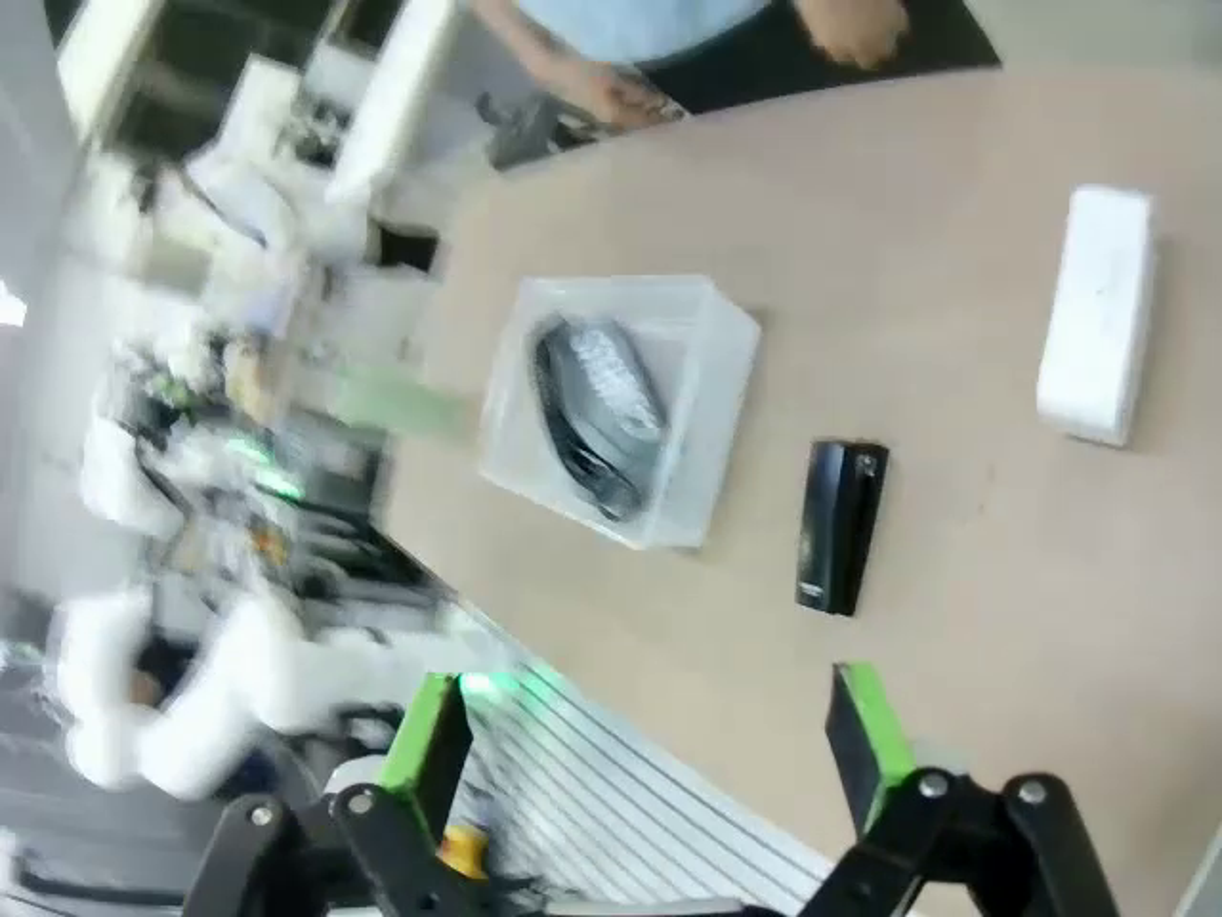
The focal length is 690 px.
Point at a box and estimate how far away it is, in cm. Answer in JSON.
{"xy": [659, 306], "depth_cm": 58.9}
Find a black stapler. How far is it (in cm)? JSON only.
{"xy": [846, 472], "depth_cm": 42.7}
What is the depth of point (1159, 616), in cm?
29.0
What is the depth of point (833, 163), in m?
0.527
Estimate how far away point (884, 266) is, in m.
0.474
